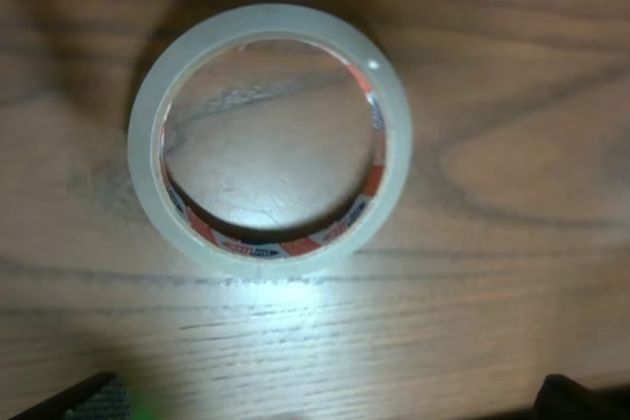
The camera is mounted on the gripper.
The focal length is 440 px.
end effector approach distance the tape roll at (260, 22):
7.3 centimetres
end effector lateral offset to the tape roll at (260, 22):
1.9 centimetres to the left
